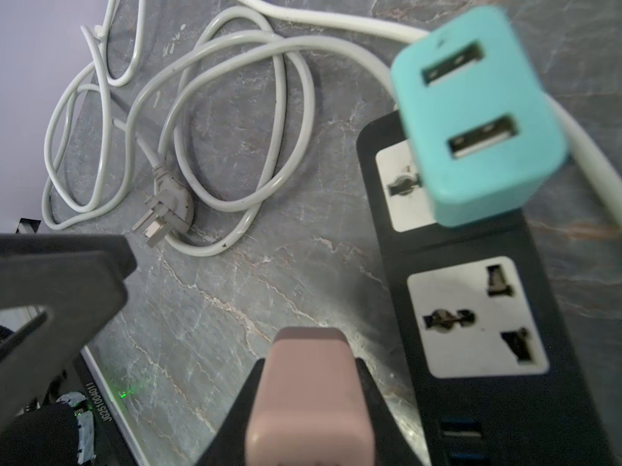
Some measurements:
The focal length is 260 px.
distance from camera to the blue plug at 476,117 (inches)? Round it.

2

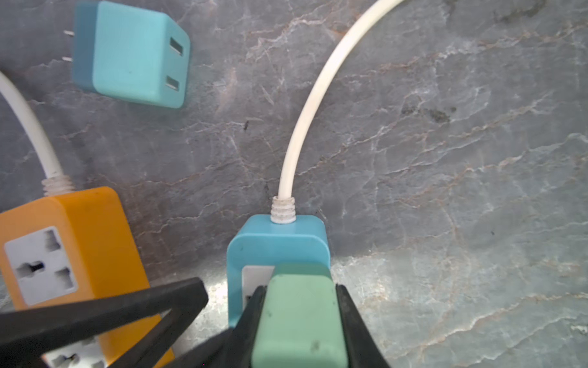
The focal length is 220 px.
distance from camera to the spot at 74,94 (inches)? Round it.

5

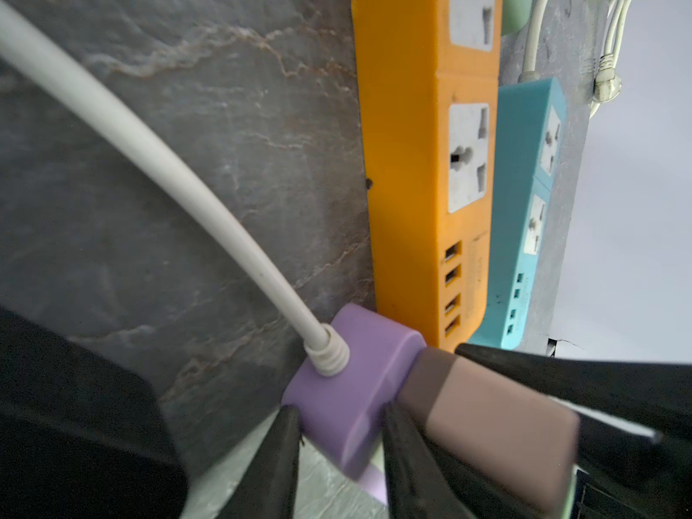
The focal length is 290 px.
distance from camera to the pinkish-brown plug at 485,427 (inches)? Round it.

3

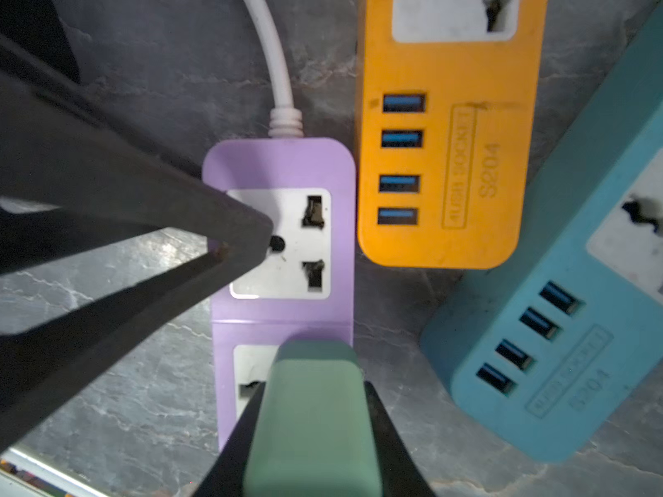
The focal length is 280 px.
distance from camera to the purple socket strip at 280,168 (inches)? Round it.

3

